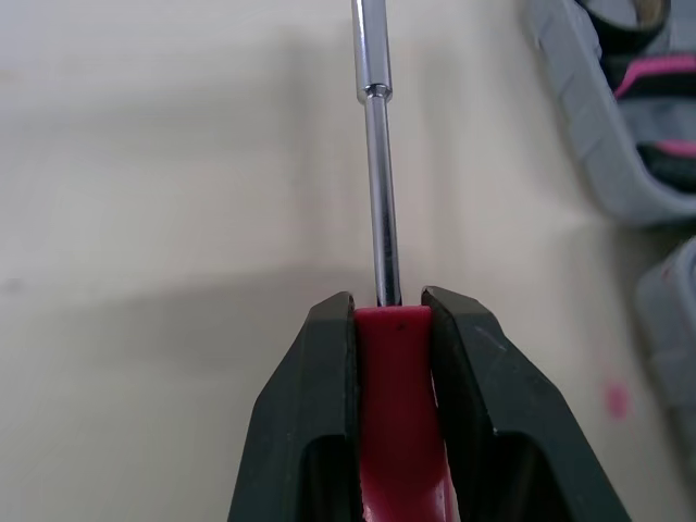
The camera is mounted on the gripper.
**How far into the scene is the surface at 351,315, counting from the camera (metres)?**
Estimated at 0.086 m.

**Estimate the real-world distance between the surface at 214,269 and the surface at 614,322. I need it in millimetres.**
Somewhere around 111 mm.

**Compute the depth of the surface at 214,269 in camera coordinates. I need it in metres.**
Approximately 0.114 m.

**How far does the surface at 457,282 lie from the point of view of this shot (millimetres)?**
I'd say 119 mm.

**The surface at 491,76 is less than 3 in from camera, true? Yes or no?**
no

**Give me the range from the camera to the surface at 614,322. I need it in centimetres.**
The camera is 12.0 cm from the surface at 614,322.

